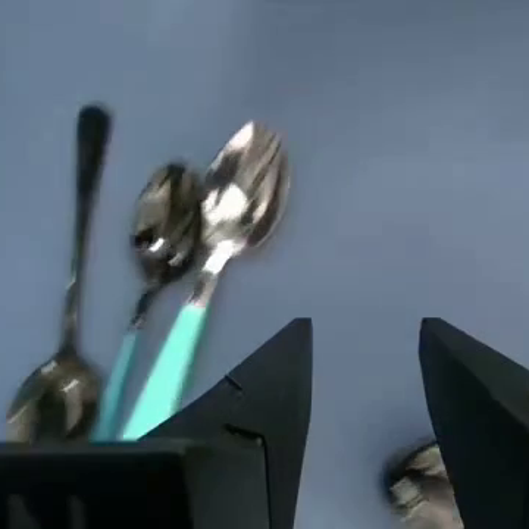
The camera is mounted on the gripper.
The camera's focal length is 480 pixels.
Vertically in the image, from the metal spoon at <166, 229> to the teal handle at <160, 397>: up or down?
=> down
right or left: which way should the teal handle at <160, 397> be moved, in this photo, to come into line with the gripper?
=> right
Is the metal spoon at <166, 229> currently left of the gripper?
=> yep
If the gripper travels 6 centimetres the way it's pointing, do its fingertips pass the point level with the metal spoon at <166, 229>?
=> nope
